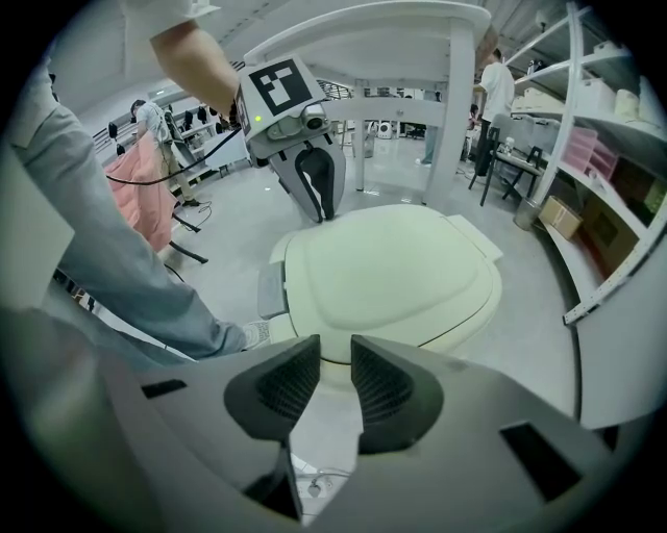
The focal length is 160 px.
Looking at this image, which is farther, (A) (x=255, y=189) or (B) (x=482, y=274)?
(A) (x=255, y=189)

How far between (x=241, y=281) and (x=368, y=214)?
701 mm

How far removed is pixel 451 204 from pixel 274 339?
1.37 m

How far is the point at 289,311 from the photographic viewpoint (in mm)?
133

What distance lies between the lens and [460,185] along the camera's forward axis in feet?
4.14

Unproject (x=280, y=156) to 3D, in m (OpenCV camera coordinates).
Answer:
(-0.071, -0.126, 0.167)

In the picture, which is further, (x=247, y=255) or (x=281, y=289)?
(x=247, y=255)

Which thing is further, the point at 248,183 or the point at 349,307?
the point at 248,183

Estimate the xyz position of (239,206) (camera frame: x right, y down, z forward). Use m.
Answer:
(-0.828, -0.436, 1.139)

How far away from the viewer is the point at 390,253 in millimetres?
155

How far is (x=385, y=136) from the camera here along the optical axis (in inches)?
125.15

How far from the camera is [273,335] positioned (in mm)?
123

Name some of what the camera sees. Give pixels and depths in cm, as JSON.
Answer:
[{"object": "lowered lid", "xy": [390, 271], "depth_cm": 14.4}]

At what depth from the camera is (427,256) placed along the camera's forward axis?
0.15 metres

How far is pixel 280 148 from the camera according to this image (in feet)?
0.52

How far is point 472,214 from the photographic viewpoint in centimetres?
91.8

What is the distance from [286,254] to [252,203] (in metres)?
1.24

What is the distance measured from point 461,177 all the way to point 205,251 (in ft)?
8.24
